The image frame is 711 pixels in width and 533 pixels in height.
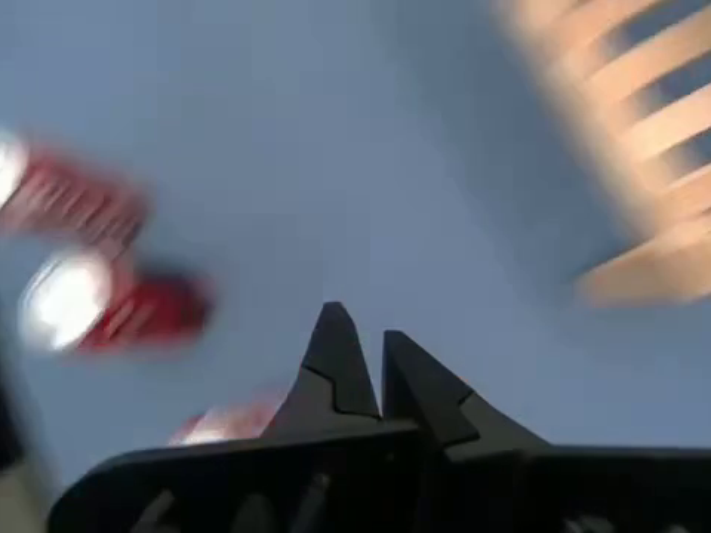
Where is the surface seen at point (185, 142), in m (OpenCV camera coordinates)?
(-0.150, -0.109, 0.423)

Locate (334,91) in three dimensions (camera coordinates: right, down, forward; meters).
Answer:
(-0.018, -0.147, 0.401)

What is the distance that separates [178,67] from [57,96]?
13.0cm

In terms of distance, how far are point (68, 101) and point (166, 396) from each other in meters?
0.30

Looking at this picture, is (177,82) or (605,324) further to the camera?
(177,82)

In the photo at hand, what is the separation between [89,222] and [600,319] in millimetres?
385

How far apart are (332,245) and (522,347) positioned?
0.529 ft

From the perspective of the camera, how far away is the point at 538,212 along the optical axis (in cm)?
35.4

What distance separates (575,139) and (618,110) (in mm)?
180

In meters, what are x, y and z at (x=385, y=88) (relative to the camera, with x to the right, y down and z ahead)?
(0.025, -0.146, 0.392)

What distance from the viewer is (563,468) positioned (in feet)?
0.13

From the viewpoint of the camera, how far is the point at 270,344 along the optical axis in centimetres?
38.1

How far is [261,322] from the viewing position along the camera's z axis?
385 mm

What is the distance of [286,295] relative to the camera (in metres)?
0.38

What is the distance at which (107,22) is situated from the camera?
1.500 feet

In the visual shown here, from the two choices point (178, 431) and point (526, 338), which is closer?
point (526, 338)

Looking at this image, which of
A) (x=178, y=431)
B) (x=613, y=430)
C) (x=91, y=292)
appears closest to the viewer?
(x=91, y=292)

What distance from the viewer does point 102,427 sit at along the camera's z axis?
39.4 centimetres

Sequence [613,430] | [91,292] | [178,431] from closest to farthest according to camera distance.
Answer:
[91,292] → [613,430] → [178,431]

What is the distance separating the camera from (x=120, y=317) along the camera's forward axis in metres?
0.29

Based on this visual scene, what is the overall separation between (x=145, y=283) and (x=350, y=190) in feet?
0.55

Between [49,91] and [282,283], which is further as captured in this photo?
[49,91]

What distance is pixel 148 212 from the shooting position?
420 millimetres
